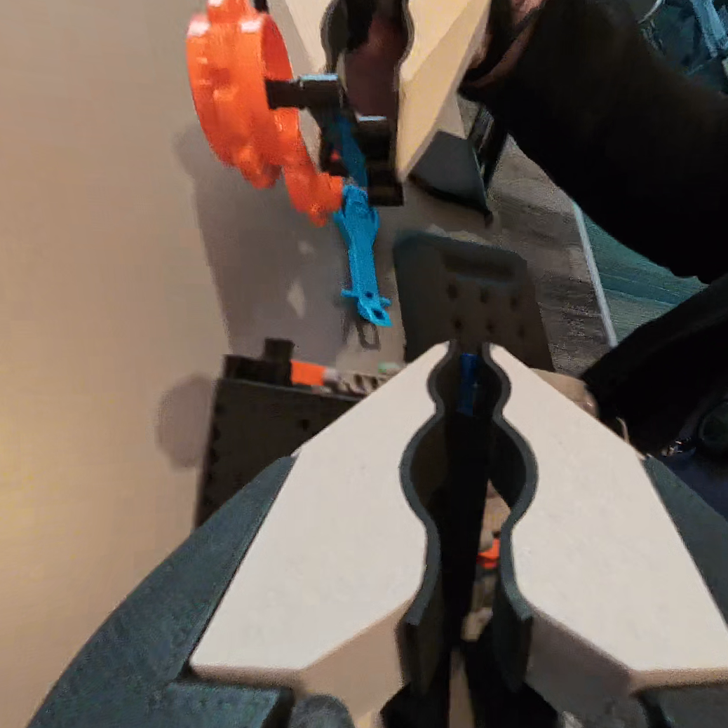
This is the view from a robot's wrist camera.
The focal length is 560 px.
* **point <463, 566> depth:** 21.0 cm
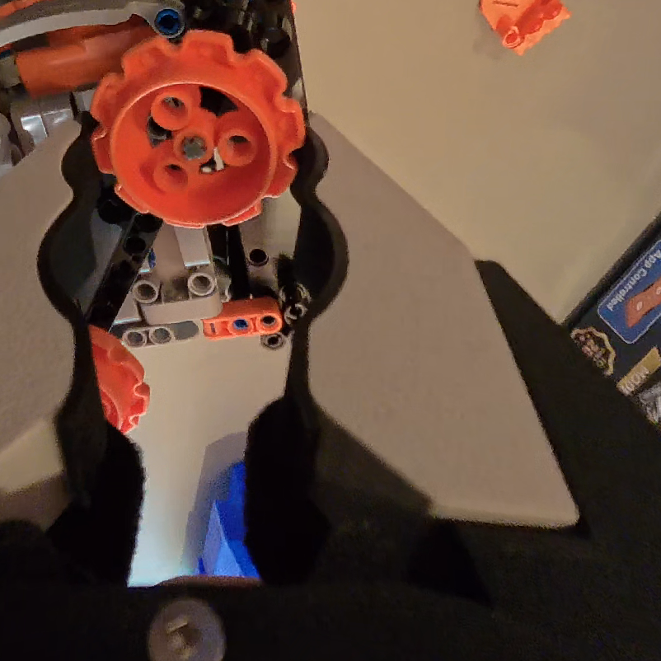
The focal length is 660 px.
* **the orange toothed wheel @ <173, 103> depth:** 11.4 cm
